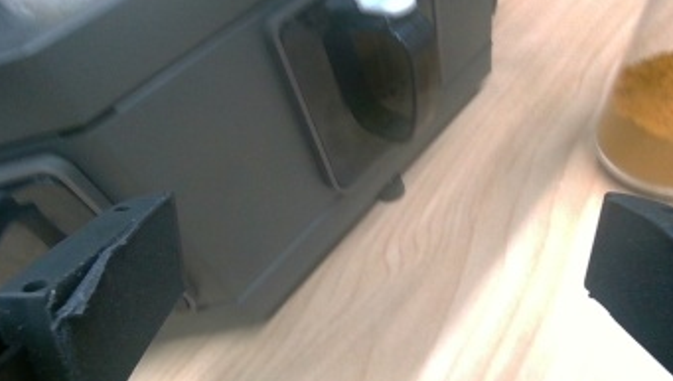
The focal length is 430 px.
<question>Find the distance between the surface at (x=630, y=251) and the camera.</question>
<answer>0.079 meters</answer>
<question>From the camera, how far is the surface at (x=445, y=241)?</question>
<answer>0.178 meters</answer>
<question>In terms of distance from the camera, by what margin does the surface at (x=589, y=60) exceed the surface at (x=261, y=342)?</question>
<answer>0.052 meters</answer>
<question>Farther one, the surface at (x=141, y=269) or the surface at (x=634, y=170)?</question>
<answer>the surface at (x=634, y=170)</answer>
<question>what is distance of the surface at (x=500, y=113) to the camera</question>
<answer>0.212 meters</answer>
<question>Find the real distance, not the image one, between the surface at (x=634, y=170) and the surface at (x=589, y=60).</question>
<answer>0.083 meters</answer>
